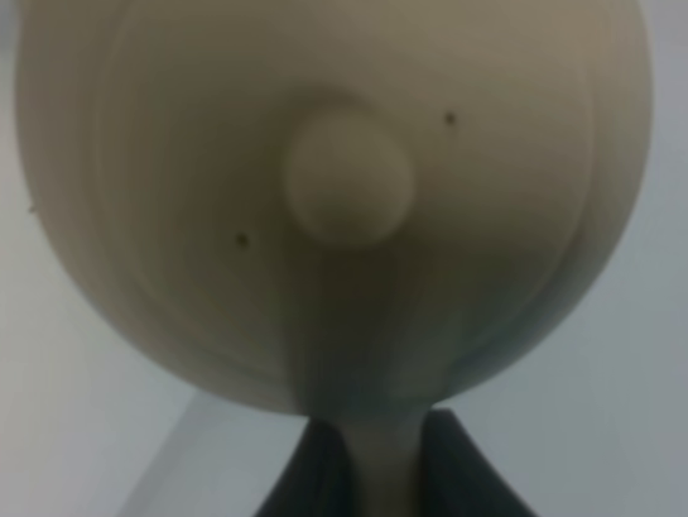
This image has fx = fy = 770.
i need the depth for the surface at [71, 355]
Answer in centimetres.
Roughly 34.4 centimetres from the viewpoint.
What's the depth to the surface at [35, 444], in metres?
0.396 metres or so.
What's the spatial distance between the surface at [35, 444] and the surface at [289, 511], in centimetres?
Straight line: 34.8 centimetres.
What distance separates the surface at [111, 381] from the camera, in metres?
Close to 0.405 metres.
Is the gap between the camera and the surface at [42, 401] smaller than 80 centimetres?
Yes
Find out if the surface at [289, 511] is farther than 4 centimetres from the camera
Yes
